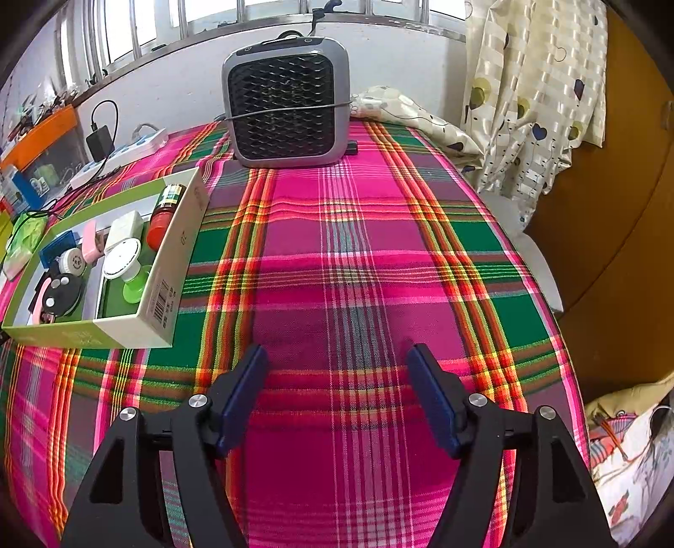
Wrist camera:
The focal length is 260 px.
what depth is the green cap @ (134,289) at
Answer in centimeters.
13.5 cm.
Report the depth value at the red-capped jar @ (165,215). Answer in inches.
5.9 in.
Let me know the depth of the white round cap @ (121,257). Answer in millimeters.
121 mm.
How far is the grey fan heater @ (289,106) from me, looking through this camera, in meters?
0.181 m.
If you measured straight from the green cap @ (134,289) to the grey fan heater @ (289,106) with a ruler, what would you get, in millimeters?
188 mm.
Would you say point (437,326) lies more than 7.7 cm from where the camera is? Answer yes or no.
Yes.
